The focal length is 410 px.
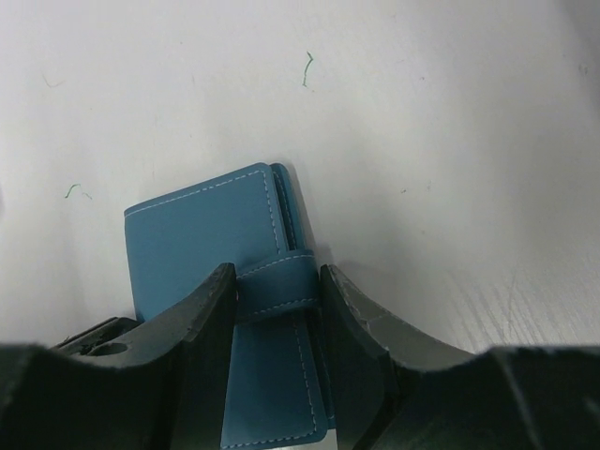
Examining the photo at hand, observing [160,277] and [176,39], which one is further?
[176,39]

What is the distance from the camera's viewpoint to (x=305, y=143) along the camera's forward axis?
0.174 metres

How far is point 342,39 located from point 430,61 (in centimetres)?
4.0

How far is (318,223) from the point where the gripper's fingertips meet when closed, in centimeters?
2.8

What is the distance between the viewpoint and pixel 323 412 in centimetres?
14.1

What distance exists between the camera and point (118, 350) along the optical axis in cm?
7.1

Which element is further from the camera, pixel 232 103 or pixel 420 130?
pixel 232 103

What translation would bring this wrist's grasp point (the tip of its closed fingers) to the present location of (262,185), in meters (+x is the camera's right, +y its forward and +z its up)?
(-0.007, 0.009, 0.033)

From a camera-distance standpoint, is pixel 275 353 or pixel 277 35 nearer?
pixel 275 353

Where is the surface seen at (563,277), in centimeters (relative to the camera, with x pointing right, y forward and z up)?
(8.8, 13.8, -1.8)

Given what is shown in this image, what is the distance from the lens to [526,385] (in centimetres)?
3.3

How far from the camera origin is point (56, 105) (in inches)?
8.64

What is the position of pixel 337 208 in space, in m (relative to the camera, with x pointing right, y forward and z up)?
(0.015, 0.164, 0.007)

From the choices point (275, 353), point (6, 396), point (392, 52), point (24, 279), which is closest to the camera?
point (6, 396)

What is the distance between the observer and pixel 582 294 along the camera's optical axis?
0.444 feet

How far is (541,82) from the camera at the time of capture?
0.153 metres

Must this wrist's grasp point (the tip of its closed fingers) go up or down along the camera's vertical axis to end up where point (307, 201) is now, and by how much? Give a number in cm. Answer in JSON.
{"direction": "up", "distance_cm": 2.7}

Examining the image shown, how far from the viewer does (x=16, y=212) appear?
0.693 feet

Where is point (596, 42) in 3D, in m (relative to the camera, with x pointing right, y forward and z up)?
(0.107, 0.151, 0.066)

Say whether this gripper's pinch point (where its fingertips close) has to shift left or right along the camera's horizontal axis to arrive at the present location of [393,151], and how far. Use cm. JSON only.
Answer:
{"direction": "right", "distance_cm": 4.5}

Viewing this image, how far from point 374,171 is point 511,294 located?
0.216ft

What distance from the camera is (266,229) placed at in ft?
0.508

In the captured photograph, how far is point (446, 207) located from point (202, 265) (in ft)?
0.317

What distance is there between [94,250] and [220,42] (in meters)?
0.119

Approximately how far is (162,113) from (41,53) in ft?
0.333

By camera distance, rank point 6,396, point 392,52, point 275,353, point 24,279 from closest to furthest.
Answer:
point 6,396 < point 275,353 < point 392,52 < point 24,279
